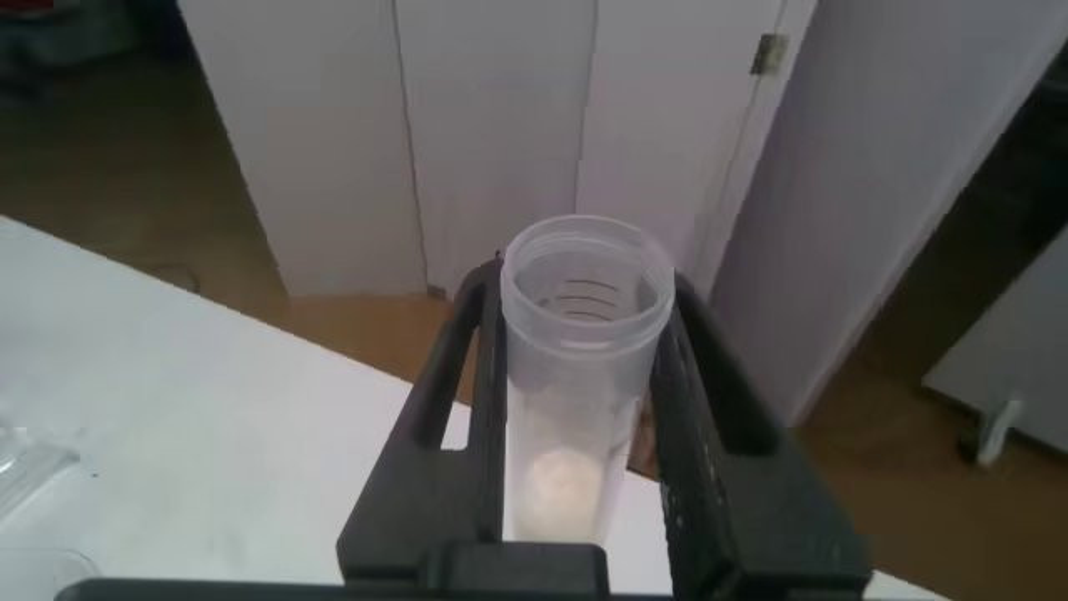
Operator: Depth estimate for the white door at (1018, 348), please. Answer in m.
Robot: Approximately 1.107 m.
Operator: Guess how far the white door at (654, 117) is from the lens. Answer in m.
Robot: Approximately 0.806 m.
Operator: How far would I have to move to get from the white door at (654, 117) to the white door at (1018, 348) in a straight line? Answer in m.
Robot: Approximately 0.951 m.
